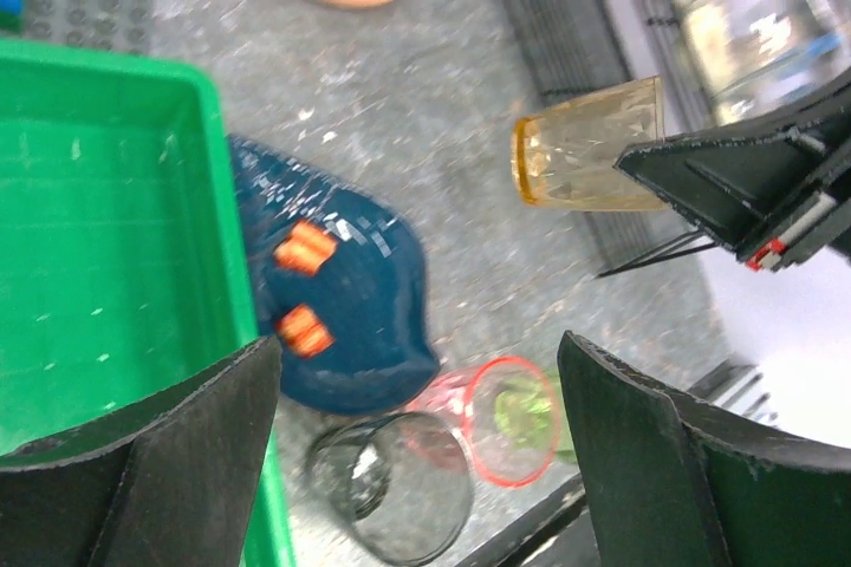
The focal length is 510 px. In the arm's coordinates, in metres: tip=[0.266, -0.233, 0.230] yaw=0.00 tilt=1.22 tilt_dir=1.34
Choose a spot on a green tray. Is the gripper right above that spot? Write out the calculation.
Green tray: pixel (85, 295)
Where the gripper would land: (240, 394)
Gap right in the picture ≈ -0.093 m
Gap up in the picture ≈ 0.052 m
Picture right, in the arm's axes = (cos(yaw), sin(yaw)) = (cos(0.00), sin(0.00)) = (1.000, 0.000)
Picture up, in the arm's axes = (-sin(yaw), cos(yaw)) = (0.000, 1.000)
Move = gap right × picture right + gap up × picture up = -0.093 × (1.000, 0.000) + 0.052 × (0.000, 1.000) = (-0.093, 0.052) m
Goal = tip + move = (0.266, -0.233) + (-0.093, 0.052) = (0.173, -0.181) m
Length of the move = √((-0.093)² + 0.052²) = 0.107 m
Lined up (within 0.02 m)? 0.107 ≥ 0.02, so no
